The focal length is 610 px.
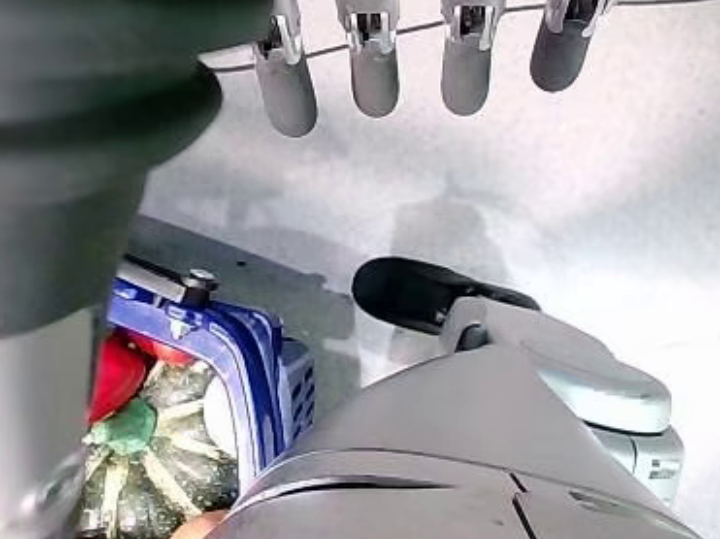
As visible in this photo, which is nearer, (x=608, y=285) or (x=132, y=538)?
(x=132, y=538)

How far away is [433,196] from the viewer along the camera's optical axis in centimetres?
63.6

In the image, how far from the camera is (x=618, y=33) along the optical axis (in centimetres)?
59.2

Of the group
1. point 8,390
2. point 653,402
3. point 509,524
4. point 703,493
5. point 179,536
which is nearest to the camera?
point 8,390

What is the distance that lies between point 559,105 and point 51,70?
0.62 metres

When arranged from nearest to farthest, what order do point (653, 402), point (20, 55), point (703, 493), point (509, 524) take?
point (20, 55) → point (509, 524) → point (653, 402) → point (703, 493)

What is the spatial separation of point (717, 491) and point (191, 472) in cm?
48.4

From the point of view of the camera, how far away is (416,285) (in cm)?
55.2

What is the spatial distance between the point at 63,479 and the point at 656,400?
0.28 meters

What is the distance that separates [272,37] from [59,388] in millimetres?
108

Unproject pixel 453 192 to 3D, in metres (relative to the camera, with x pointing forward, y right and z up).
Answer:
(0.632, 0.098, 0.082)

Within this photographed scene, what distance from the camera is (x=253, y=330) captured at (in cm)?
32.6

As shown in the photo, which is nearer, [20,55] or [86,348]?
[20,55]

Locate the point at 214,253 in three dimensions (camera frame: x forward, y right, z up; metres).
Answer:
(0.667, -0.153, 0.019)

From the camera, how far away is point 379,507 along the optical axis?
12.5 cm

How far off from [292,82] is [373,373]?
48.5 centimetres

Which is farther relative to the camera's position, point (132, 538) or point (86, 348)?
point (132, 538)

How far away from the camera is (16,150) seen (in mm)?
56

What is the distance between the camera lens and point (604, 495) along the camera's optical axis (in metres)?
0.15

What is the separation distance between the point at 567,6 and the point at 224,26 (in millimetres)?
109

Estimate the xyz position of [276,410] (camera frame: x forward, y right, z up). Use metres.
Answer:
(0.333, -0.043, -0.073)

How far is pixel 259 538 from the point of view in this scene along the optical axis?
11.9 centimetres

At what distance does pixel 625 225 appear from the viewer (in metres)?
0.59
